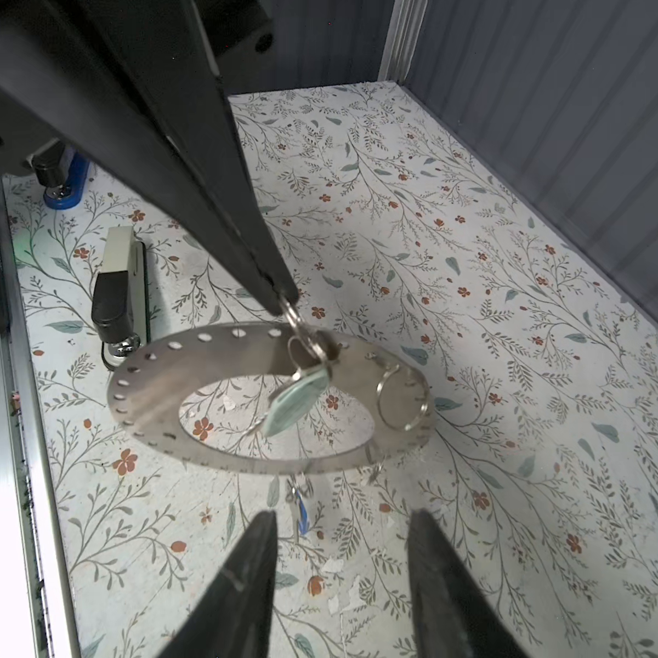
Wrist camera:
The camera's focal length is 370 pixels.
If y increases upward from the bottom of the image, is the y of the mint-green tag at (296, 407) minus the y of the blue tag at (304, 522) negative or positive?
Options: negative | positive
positive
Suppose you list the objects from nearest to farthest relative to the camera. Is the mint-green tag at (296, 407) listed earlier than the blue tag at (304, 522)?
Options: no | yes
yes
